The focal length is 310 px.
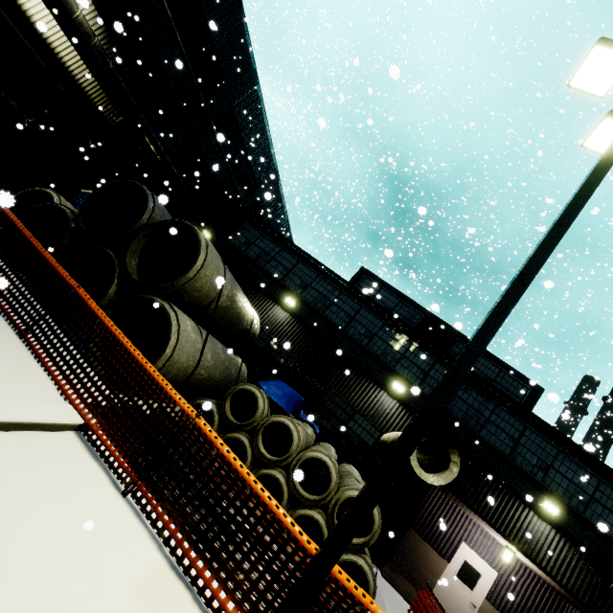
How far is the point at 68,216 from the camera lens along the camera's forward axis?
7844mm

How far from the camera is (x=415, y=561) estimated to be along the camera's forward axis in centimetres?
1188

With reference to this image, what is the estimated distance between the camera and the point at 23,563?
233 cm

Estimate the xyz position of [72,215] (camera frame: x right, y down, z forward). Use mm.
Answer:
(-6095, -2381, 7977)

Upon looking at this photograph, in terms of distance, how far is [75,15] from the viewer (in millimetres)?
10766

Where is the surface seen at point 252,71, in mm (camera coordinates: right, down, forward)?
(-3300, -14337, 18688)

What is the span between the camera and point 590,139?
20.0 feet

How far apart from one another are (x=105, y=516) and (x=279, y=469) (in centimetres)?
389

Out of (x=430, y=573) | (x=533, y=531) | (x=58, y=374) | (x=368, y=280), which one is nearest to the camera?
(x=58, y=374)

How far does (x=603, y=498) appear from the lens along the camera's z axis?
10648 millimetres

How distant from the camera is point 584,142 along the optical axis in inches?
243

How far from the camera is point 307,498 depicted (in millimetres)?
6281

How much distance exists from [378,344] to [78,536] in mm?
11781

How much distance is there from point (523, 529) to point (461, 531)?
2.51m

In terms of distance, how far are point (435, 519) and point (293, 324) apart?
9.81 metres

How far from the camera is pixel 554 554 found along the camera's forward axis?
10078 mm

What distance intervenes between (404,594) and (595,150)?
43.2 ft

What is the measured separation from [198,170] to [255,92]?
6.23m

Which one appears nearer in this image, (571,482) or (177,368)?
(177,368)

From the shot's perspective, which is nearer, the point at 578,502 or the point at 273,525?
the point at 273,525

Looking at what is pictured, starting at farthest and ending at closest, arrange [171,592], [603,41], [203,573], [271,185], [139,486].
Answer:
[271,185] → [603,41] → [139,486] → [203,573] → [171,592]

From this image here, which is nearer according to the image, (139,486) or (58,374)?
(139,486)

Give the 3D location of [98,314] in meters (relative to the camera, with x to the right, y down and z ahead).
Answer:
(-3.20, 0.12, 4.70)
